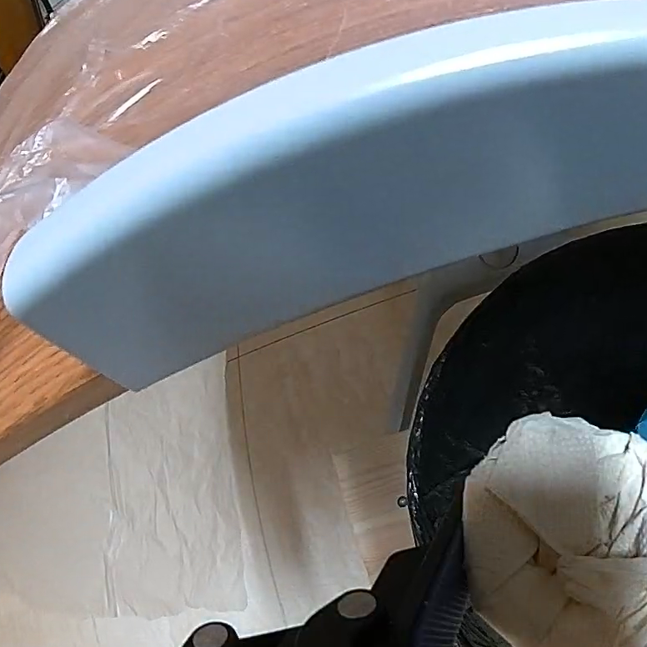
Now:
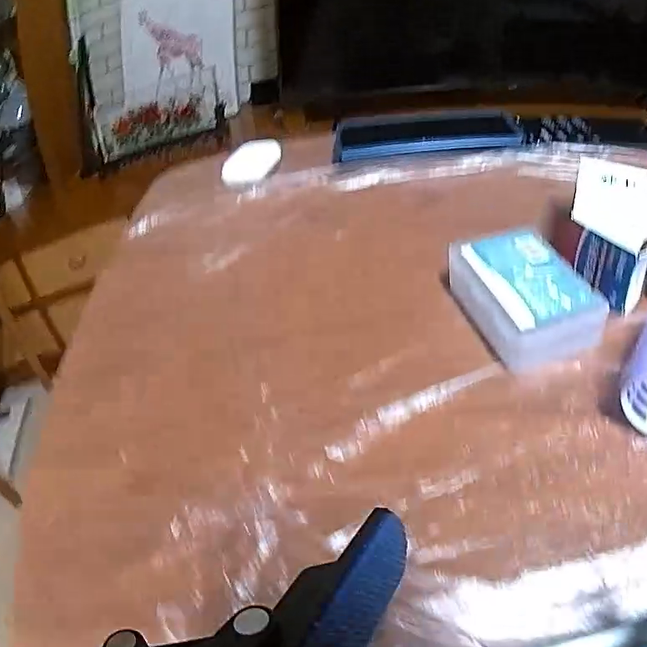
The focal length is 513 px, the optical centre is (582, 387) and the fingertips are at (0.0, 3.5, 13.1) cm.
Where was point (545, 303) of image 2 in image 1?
out of view
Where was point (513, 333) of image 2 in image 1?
out of view
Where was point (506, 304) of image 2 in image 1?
out of view
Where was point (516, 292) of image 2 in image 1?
out of view
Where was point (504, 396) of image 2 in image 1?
out of view
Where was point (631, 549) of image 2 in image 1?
[555, 5]
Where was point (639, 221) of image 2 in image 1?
out of view
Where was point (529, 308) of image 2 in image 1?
out of view
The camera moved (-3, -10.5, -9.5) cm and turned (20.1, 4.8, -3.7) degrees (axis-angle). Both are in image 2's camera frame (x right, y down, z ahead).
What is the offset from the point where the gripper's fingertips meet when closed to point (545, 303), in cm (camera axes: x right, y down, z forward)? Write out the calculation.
In image 1: out of view, so can't triangulate
Depth by eye ~ 24.3 cm
Right of the camera = (x - centre x) * depth / focal length = (545 - 582) * 24.3 / 513 = -1.8 cm
Down from the camera = (y - centre y) * depth / focal length = (303 - 387) * 24.3 / 513 = -4.0 cm
From the fingertips = (right, down, depth) - fingertips = (-1.8, -4.0, 24.3) - (0.0, 3.5, 13.1) = (-1.8, -7.5, 11.2) cm
Between the fingers? no
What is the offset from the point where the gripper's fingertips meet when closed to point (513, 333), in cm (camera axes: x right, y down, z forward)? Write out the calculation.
In image 1: out of view, so can't triangulate
Depth by eye ~ 23.1 cm
Right of the camera = (x - centre x) * depth / focal length = (513 - 582) * 23.1 / 513 = -3.1 cm
Down from the camera = (y - centre y) * depth / focal length = (333 - 387) * 23.1 / 513 = -2.4 cm
From the fingertips = (right, down, depth) - fingertips = (-3.1, -2.4, 23.1) - (0.0, 3.5, 13.1) = (-3.1, -5.9, 10.0) cm
Between the fingers? no
